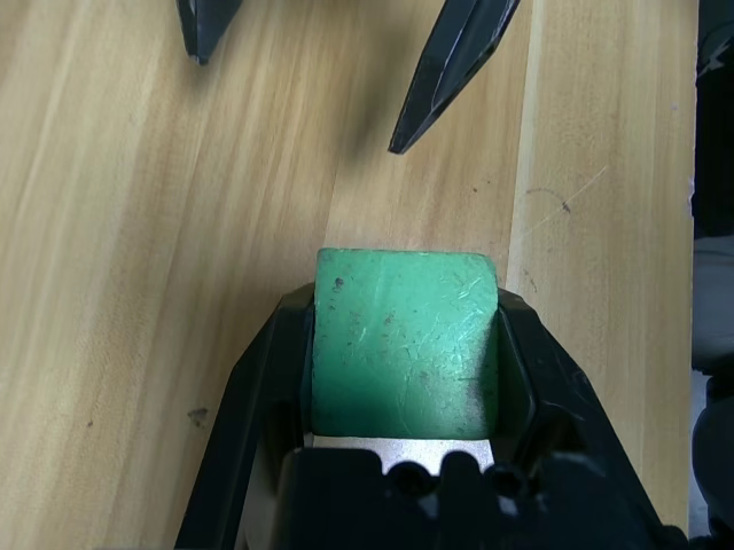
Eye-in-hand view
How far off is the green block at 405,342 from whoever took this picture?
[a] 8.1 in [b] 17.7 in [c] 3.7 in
[c] 3.7 in
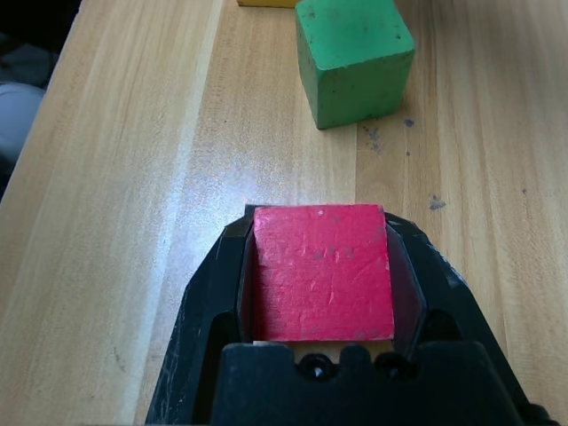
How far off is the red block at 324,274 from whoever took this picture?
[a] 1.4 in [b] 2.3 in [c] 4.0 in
[c] 4.0 in
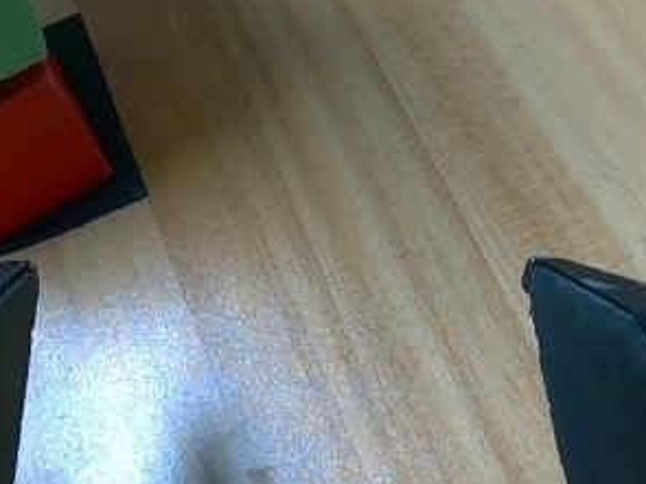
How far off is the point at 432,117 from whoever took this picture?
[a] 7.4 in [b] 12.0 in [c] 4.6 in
[a] 7.4 in
